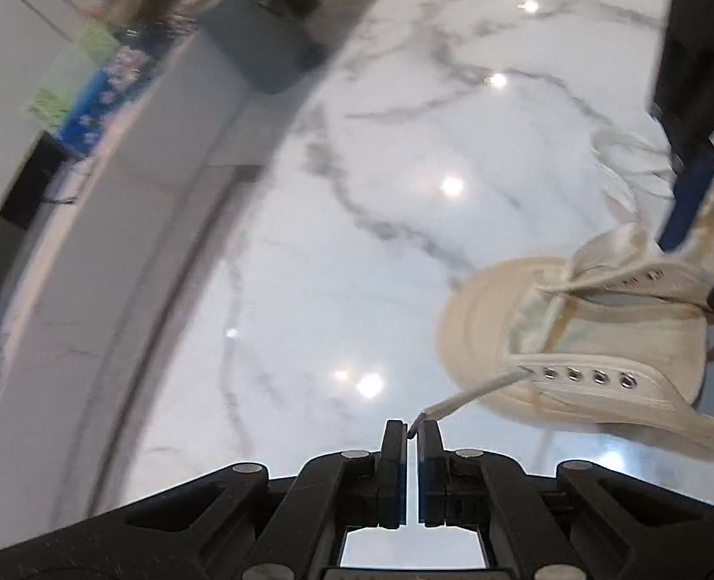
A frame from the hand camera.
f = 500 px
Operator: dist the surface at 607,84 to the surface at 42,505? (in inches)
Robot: 68.0 in
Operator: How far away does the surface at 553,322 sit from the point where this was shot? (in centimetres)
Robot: It's roughly 26.1 cm from the lens.
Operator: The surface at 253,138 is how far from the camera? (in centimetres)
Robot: It's 147.3 cm away.
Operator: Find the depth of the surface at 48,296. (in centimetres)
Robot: About 122.3 cm from the camera.
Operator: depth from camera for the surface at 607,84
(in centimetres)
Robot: Close to 38.6 cm.
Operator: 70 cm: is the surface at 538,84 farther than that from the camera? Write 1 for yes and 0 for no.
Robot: 0
